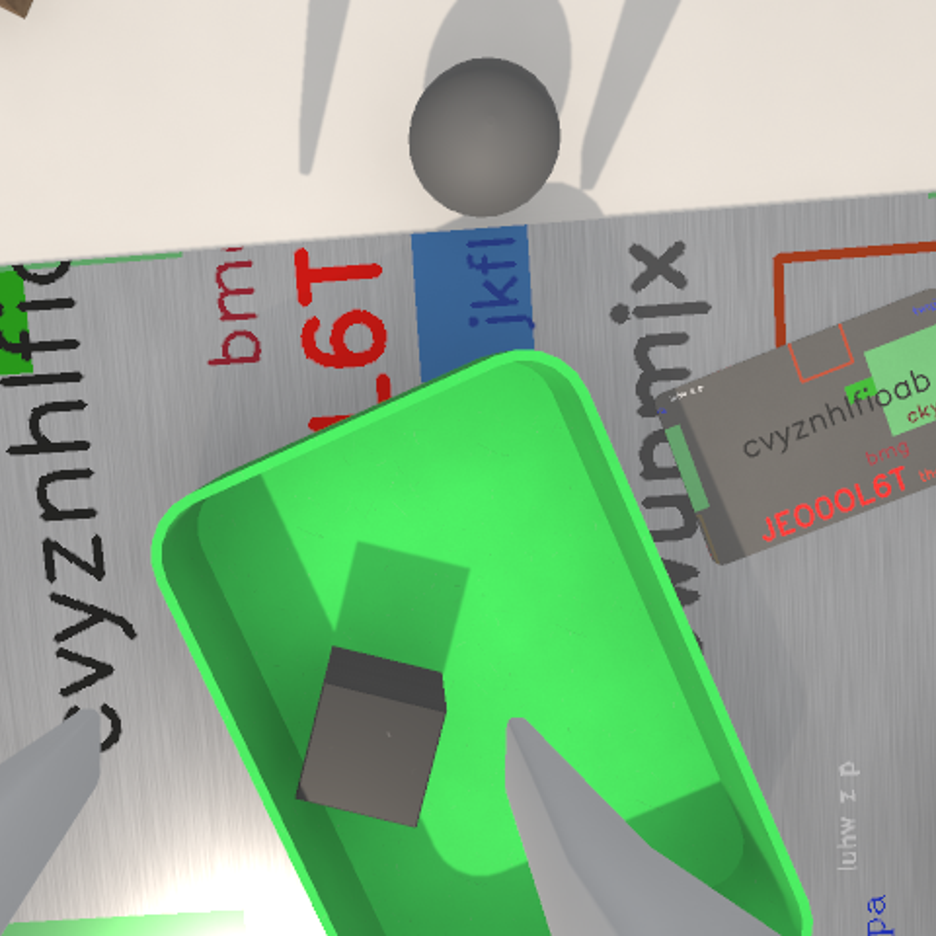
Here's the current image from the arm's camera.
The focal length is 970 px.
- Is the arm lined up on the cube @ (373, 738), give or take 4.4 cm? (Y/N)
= Y.
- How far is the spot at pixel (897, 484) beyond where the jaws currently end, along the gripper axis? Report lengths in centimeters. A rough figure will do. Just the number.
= 11
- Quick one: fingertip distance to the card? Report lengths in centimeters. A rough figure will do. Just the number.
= 19
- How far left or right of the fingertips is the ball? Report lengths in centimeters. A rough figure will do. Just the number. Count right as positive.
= 4
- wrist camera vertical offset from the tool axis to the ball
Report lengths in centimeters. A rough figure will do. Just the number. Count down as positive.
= -12
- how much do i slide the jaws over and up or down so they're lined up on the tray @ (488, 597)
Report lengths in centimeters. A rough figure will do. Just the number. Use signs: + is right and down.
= 5, 0
